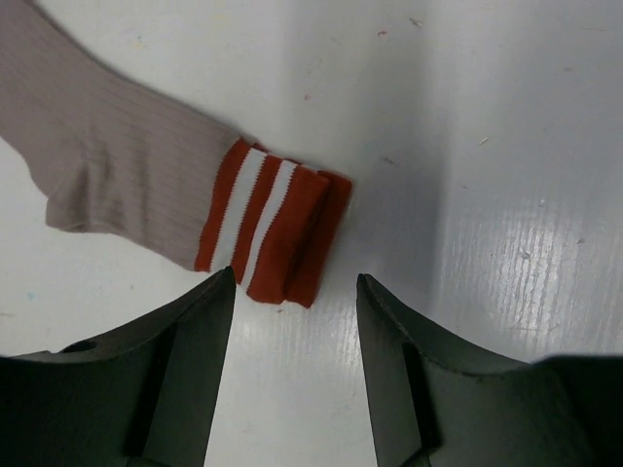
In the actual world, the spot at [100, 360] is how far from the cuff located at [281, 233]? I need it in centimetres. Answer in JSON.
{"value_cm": 12.2}
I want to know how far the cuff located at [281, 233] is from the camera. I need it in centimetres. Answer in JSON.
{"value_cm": 17.9}
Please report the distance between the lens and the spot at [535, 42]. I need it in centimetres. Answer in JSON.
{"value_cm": 14.7}
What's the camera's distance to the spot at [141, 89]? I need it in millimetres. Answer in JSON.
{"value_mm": 208}
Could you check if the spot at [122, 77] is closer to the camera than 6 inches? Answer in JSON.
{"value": false}
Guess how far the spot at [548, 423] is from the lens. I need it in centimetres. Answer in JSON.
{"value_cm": 3.5}
